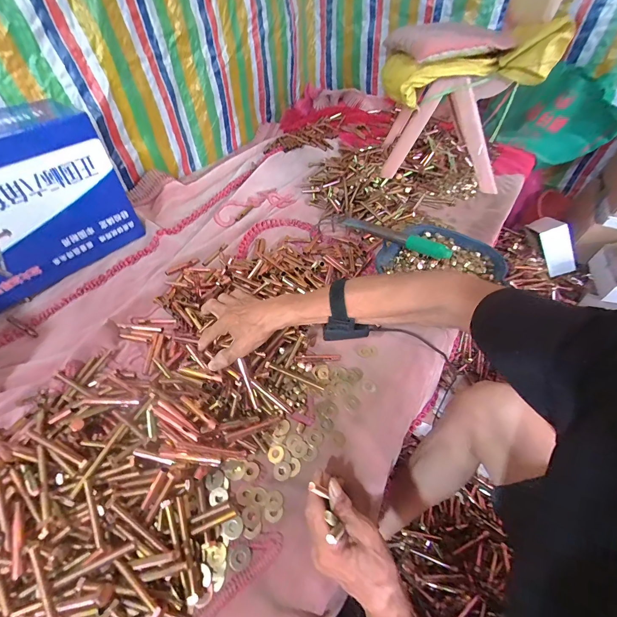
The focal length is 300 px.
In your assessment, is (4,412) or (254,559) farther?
(4,412)

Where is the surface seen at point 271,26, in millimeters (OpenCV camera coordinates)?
(-130, -971, 1046)

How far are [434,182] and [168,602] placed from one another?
3.617ft

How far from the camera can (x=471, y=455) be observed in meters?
0.55

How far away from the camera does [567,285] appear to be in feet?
3.38

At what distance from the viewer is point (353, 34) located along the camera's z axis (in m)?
1.19

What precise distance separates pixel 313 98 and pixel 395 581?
1611 millimetres

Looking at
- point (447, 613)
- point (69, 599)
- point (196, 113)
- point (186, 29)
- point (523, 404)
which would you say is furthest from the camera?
point (196, 113)

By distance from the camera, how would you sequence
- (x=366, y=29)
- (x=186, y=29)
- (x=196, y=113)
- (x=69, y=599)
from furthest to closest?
(x=366, y=29) > (x=196, y=113) > (x=186, y=29) > (x=69, y=599)

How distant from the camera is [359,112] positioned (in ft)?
4.35

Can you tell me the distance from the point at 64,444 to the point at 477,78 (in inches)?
42.64

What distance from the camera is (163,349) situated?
1.877ft

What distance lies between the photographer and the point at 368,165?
950mm

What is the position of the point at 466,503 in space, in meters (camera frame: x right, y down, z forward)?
(0.378, 0.468, 0.729)

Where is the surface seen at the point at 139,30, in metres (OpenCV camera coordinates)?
(-0.427, -0.702, 0.764)

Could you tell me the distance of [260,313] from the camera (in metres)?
0.45

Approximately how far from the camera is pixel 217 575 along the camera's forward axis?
35.6cm

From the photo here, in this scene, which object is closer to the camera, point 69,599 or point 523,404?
point 69,599

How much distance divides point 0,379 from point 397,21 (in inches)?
60.40

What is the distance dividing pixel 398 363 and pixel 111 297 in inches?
24.38

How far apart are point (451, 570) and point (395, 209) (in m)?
0.84

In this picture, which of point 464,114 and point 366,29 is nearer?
point 464,114

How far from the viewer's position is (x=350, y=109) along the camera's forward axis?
134.2 centimetres
